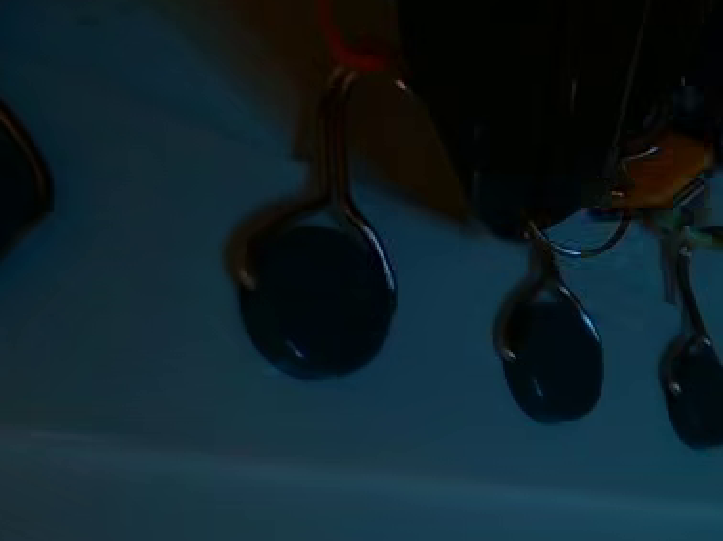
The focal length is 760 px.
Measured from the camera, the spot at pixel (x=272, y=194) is 0.108 metres away.
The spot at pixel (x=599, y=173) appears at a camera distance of 0.086 metres.
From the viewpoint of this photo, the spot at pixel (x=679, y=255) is 0.165 metres away.
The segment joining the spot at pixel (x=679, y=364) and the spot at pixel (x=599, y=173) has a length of 0.083 metres.
